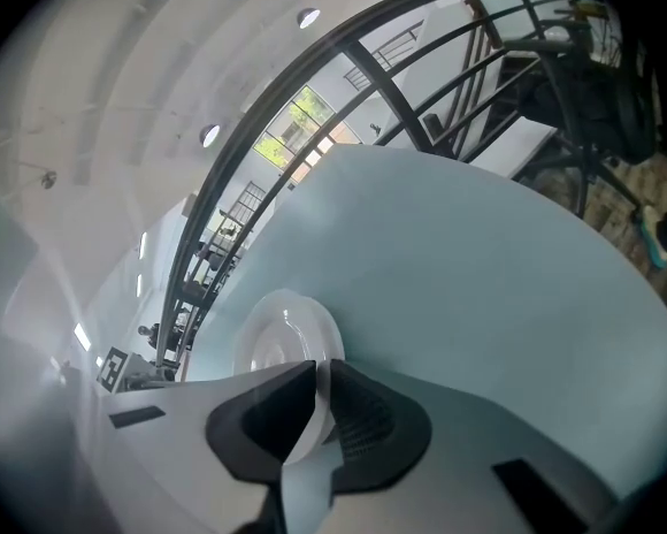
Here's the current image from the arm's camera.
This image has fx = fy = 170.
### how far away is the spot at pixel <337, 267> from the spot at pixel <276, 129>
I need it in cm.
721.0 cm

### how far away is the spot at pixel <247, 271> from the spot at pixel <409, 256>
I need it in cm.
45.5 cm

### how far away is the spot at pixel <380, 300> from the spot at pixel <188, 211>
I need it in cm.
620.1 cm

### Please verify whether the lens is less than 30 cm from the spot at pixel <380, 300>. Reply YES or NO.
YES

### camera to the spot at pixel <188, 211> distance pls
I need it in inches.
163.7 in

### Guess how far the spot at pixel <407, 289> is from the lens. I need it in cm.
12.5 cm

